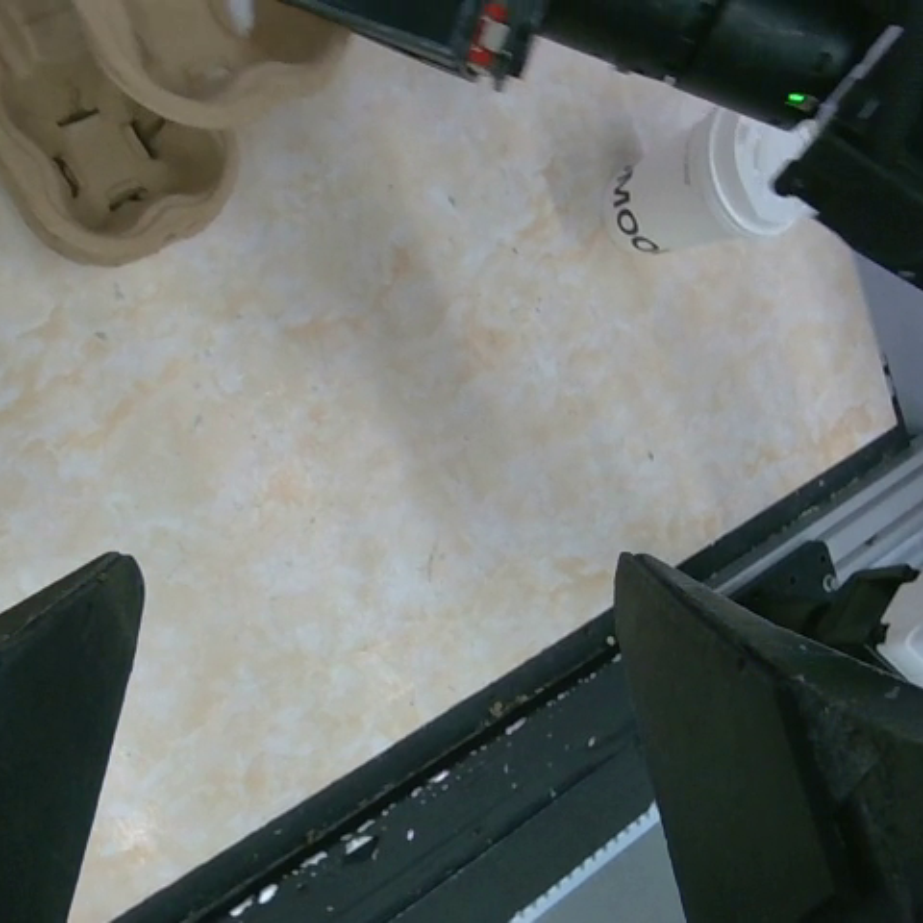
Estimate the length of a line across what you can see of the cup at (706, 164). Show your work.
True size ≈ 7.2 cm
Edges: (700, 122), (717, 240)
Size in the image = √((717 − 700)² + (240 − 122)²) = 119 px
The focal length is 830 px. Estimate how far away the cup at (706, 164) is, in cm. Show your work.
Distance from the camera = focal length × true size / size in the image = 830 × 7.2 / 119 = 50.2 cm
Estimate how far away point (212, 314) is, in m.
0.472
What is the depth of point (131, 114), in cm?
42.0
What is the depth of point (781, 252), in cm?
67.7
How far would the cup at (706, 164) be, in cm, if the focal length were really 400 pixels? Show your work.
Distance from the camera = focal length × true size / size in the image = 400 × 7.2 / 119 = 24.2 cm
